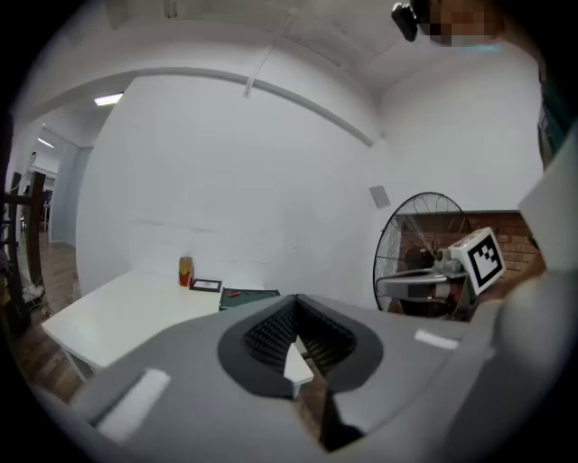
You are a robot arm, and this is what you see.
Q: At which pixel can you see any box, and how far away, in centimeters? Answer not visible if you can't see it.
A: column 248, row 295, 51 cm
